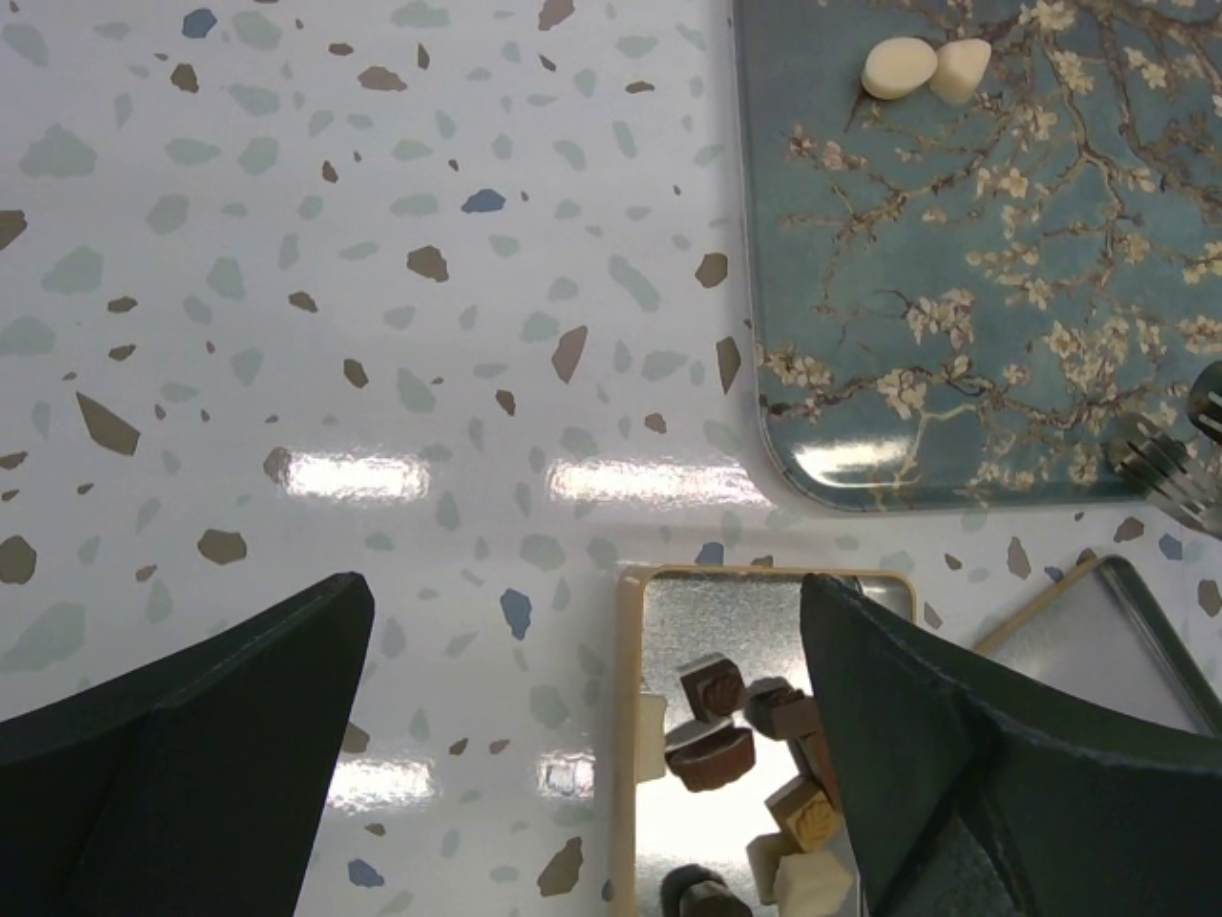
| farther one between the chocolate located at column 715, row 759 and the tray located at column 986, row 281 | The tray. |
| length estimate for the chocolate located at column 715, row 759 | 3 centimeters. |
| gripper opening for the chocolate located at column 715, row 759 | 2 centimeters. |
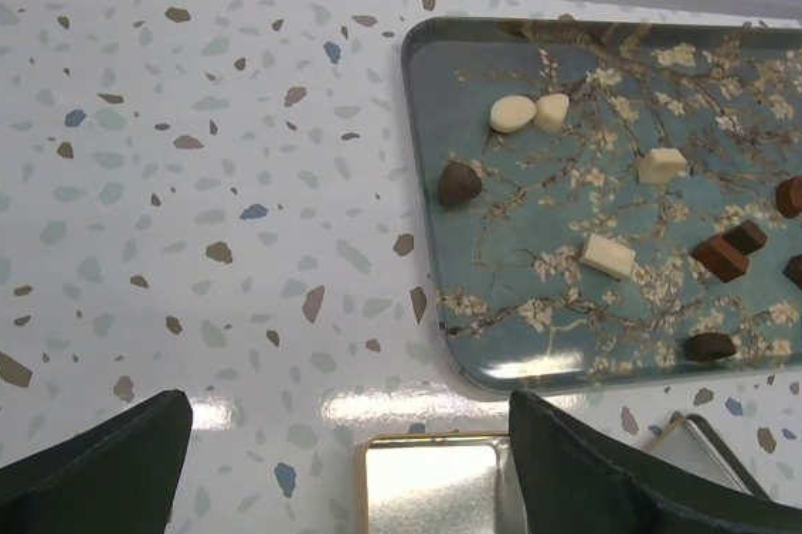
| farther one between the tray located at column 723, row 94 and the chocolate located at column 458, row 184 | The tray. |
